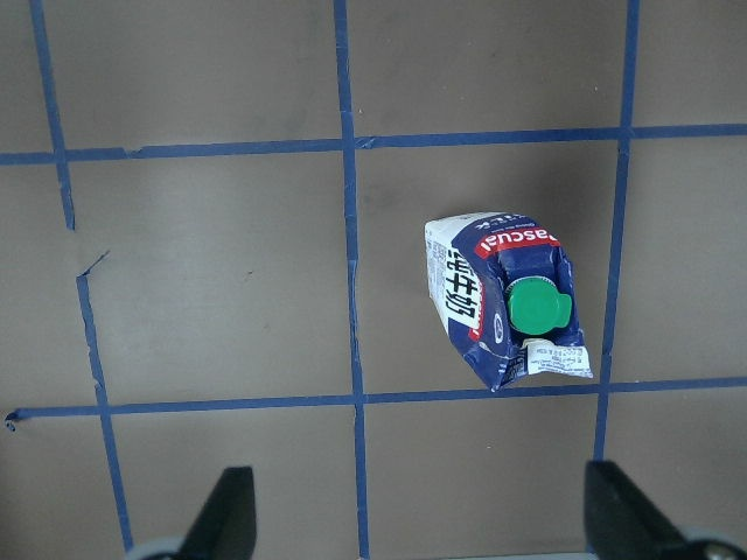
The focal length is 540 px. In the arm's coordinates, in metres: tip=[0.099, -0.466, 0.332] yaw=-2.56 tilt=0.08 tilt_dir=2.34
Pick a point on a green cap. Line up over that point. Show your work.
Green cap: pixel (538, 308)
Spot straight below the gripper: (383, 272)
Gap right in the image ≈ 0.081 m
Gap up in the image ≈ 0.012 m (as if seen from straight overhead; perspective puts the point's pixel below the landing spot)
Image right, in the arm's axes = (cos(yaw), sin(yaw)) = (cos(-2.56), sin(-2.56)) = (-0.836, -0.549)
Image up, in the arm's axes = (-sin(yaw), cos(yaw)) = (0.549, -0.836)
Move = gap right × image right + gap up × image up = 0.081 × (-0.836, -0.549) + 0.012 × (0.549, -0.836) = (-0.061, -0.055) m
Target = tip + move = (0.099, -0.466) + (-0.061, -0.055) = (0.038, -0.521) m
Length of the move = √((-0.061)² + (-0.055)²) = 0.082 m
Already lined up (within 0.02 m)? 0.082 ≥ 0.02, so no
